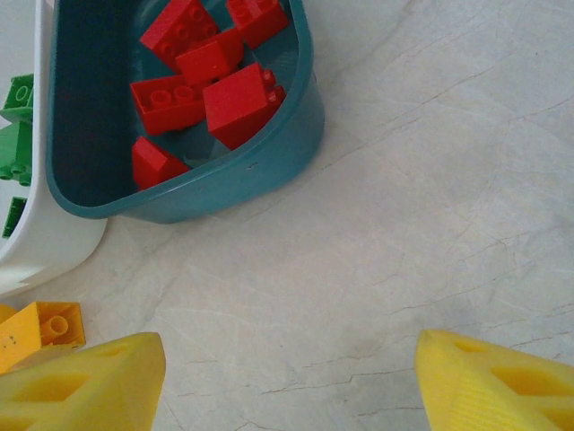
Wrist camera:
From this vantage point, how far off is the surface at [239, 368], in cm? 19.3 centimetres
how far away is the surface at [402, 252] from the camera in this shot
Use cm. 17.5 centimetres
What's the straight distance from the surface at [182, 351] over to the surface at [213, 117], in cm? 13.9 centimetres
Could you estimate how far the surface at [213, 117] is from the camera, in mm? 202 millimetres
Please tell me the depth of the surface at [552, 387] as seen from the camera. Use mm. 66 millimetres
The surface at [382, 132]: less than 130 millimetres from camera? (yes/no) No
